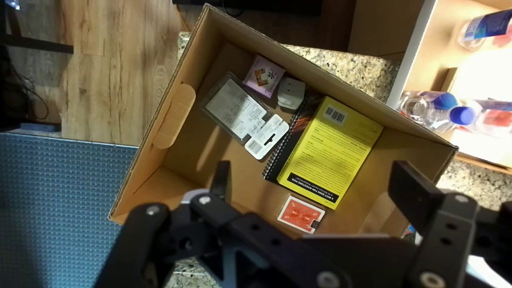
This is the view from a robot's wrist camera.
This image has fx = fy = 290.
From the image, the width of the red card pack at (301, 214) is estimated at 0.093 m.
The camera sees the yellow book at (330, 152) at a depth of 0.619 m.
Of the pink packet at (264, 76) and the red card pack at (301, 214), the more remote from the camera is the red card pack.
